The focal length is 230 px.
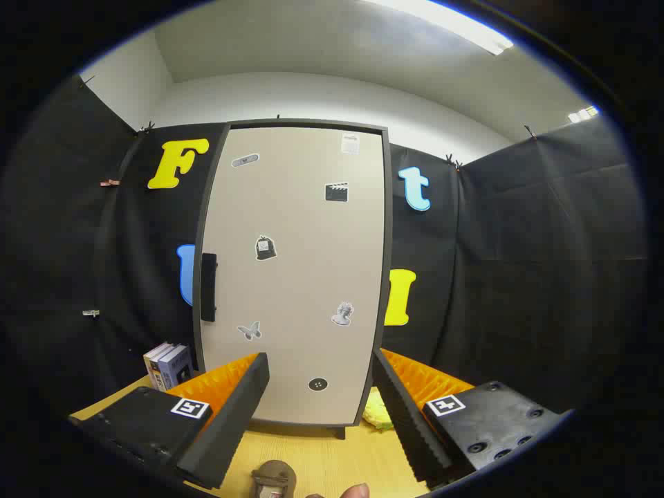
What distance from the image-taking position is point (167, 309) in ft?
2.342

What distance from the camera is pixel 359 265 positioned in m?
0.426

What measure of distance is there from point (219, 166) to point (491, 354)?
1184 mm

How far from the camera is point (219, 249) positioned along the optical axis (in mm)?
395

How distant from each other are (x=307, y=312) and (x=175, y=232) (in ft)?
2.341

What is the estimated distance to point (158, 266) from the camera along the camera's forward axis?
2.377 ft

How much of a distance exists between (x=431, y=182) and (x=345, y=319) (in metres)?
1.060

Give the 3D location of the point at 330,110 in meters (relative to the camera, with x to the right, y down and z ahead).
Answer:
(0.002, -0.911, 1.069)

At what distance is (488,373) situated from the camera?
2.099 ft

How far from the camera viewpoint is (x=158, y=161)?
742 millimetres

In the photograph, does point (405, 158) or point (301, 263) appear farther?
point (405, 158)

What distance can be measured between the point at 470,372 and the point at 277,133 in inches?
49.03

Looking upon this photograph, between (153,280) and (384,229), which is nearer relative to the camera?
(384,229)

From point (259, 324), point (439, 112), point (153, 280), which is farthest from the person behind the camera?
point (439, 112)

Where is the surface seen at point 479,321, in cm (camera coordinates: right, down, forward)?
(66.9, 36.4, 81.3)

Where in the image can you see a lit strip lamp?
[447,24]

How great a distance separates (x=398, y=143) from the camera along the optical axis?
1155 millimetres

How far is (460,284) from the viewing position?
3.269ft
